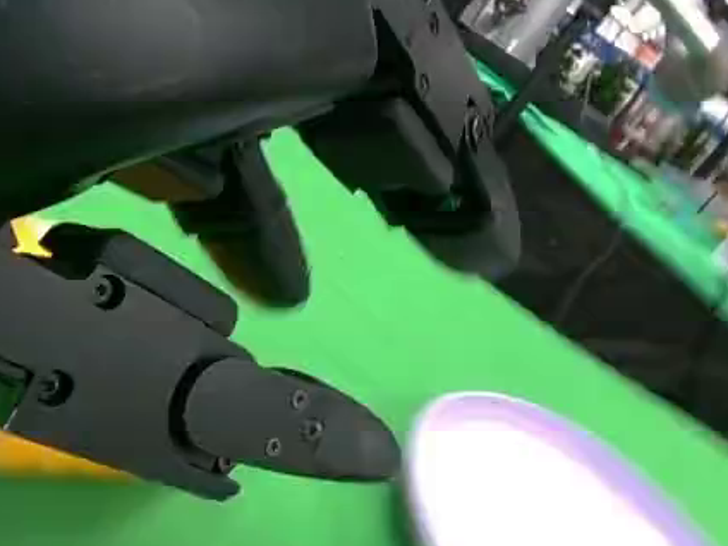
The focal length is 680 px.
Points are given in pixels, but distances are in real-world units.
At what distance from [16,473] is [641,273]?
0.94 metres

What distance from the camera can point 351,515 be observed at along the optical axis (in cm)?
26.0

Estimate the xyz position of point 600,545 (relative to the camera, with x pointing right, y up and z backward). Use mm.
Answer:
(117, -135, -329)

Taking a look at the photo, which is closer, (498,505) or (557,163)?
(498,505)

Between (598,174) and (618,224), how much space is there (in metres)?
0.11

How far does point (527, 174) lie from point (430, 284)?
21.30 inches

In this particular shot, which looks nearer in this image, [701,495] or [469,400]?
[469,400]

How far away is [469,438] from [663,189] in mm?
1133

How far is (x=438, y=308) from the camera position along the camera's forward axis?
469 millimetres

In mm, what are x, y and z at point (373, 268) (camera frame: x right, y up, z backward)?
(7, 3, -463)

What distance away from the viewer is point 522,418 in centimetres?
36.3

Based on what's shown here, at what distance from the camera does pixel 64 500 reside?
20.1 cm

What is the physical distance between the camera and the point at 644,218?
0.98 metres

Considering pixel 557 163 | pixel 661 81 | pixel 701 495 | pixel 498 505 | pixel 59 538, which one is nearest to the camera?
pixel 59 538

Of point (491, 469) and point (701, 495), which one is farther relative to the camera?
point (701, 495)

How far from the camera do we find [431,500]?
283 mm

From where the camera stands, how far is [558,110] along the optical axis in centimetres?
121.4

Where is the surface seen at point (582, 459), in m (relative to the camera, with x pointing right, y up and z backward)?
(0.122, -0.104, -0.371)

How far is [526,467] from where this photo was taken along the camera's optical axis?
34.7 centimetres

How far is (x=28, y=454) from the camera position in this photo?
7.39 inches

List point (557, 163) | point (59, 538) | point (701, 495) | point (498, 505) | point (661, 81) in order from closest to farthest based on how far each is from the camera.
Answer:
point (59, 538) < point (498, 505) < point (701, 495) < point (557, 163) < point (661, 81)

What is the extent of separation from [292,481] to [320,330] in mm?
112

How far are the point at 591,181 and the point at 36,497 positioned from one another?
900 millimetres
